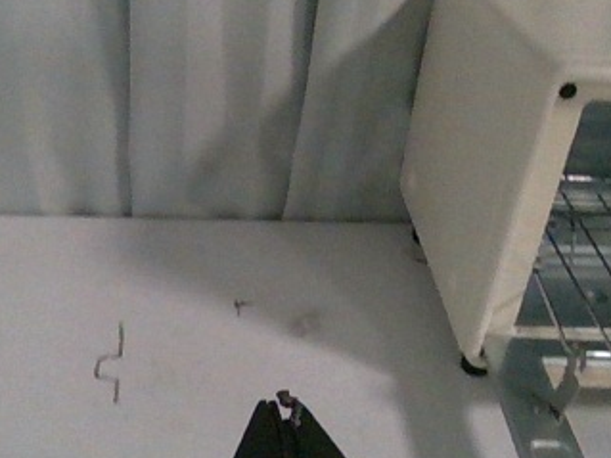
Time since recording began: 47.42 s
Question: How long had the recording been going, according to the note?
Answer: 47.42 s

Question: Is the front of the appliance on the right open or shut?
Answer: open

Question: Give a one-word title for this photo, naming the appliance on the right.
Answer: Oven

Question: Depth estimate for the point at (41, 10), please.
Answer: 0.481 metres from the camera.

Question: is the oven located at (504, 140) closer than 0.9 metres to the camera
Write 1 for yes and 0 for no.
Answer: 1

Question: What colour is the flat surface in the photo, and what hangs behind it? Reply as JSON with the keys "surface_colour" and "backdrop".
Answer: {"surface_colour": "white", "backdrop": "curtain"}

